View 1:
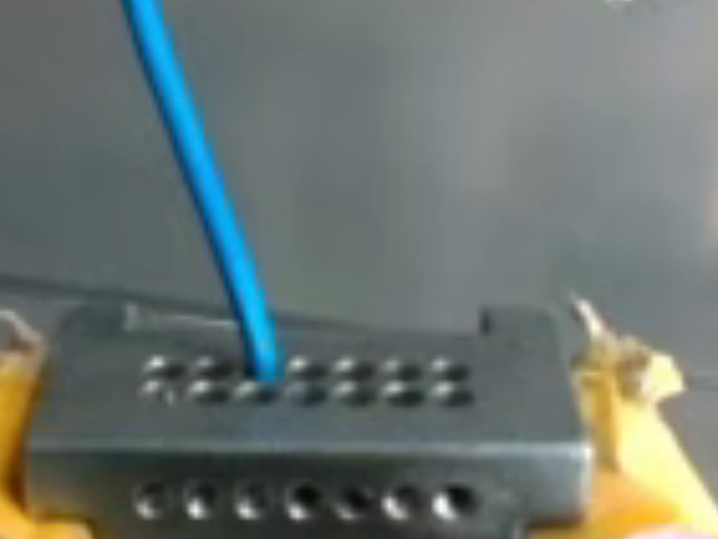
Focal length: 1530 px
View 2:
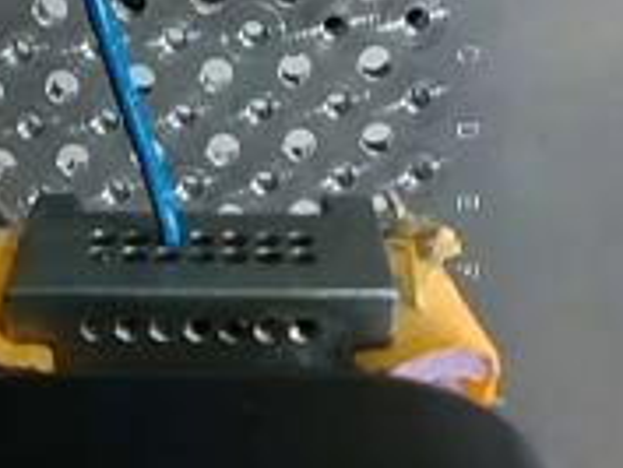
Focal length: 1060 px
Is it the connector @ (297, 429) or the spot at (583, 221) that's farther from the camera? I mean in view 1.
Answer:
the spot at (583, 221)
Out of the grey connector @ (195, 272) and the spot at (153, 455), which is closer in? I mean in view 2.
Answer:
the spot at (153, 455)
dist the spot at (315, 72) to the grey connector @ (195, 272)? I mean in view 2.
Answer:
about 18.1 centimetres
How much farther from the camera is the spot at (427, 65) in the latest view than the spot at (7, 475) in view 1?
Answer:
17.0 centimetres
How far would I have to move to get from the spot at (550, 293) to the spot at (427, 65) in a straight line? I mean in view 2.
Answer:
about 7.9 centimetres
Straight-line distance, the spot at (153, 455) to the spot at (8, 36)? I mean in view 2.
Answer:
about 21.1 centimetres
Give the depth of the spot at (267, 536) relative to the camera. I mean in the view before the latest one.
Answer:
about 11.8 centimetres
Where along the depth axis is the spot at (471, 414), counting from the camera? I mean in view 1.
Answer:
about 12.0 centimetres
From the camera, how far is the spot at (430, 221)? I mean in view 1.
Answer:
about 29.1 centimetres
